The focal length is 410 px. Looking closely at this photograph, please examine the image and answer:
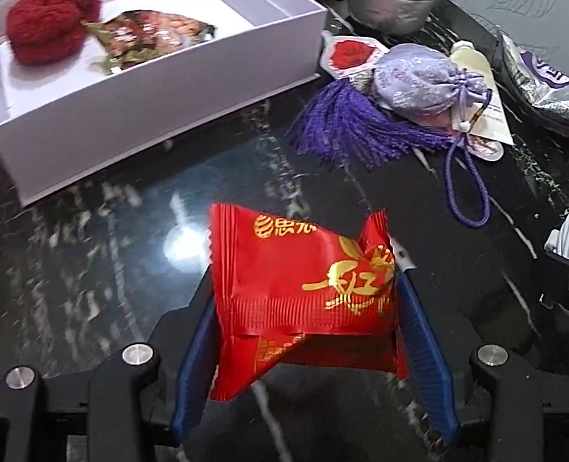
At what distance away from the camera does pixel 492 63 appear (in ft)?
1.10

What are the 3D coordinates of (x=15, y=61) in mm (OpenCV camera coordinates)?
(-229, -131, 268)

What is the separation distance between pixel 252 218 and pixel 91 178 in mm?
157

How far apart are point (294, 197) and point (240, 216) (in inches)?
4.79

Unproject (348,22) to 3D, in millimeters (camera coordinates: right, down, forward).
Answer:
(59, -193, 343)

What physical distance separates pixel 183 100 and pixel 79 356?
0.500 ft

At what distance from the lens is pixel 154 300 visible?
0.19 metres

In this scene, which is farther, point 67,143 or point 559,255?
point 67,143

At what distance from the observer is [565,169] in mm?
265

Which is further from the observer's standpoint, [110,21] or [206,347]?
[110,21]

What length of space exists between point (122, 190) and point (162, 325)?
147mm

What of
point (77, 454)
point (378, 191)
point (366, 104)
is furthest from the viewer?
point (366, 104)

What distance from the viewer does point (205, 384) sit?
0.09 metres

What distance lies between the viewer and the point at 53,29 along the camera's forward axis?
240 millimetres

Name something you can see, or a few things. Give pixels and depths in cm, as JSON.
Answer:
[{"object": "lilac pouch", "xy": [419, 85], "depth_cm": 24.0}, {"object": "open white box", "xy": [152, 104], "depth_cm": 21.6}, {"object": "black marble table", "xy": [45, 252], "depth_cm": 19.3}, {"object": "red snack packet", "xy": [302, 285], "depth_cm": 9.9}, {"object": "snack bag", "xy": [152, 35], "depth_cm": 23.4}]

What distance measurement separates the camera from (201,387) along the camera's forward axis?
0.09 meters

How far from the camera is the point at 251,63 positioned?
0.24m

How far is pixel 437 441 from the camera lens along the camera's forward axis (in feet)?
0.53
